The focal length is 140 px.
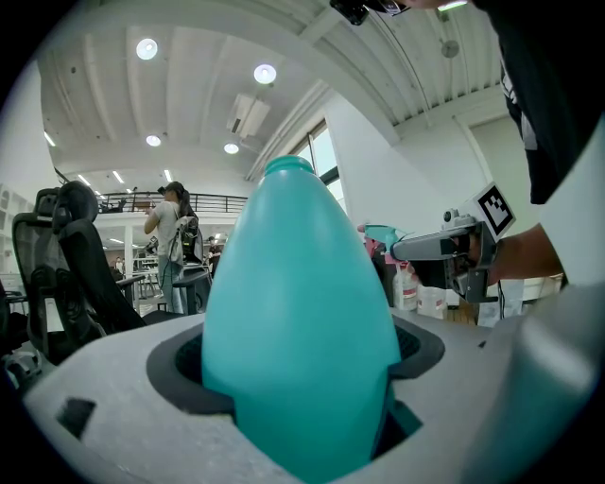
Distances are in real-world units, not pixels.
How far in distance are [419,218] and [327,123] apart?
3.096 meters

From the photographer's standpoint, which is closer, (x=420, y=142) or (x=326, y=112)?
(x=420, y=142)

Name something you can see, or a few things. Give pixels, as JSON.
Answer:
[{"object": "teal spray bottle", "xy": [298, 330]}]

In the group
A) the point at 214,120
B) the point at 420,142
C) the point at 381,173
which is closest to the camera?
the point at 420,142

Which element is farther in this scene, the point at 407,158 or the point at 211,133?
the point at 211,133

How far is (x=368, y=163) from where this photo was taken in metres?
2.314

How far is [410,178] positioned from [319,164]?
261.5 cm

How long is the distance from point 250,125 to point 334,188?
3603 millimetres

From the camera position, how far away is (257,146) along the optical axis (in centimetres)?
495.5

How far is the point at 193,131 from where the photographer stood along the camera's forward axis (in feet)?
11.940

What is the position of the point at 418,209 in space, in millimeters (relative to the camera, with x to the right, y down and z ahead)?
(1726, -481, 1762)

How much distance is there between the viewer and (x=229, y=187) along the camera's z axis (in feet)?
18.252

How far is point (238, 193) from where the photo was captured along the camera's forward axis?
5888 mm

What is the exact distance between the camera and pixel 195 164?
14.771 feet

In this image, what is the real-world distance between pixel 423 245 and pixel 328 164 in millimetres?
3963

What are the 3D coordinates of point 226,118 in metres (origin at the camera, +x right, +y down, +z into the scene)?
(-2.592, -4.190, 3.602)

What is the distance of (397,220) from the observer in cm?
204.4

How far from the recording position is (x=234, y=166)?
5602 mm
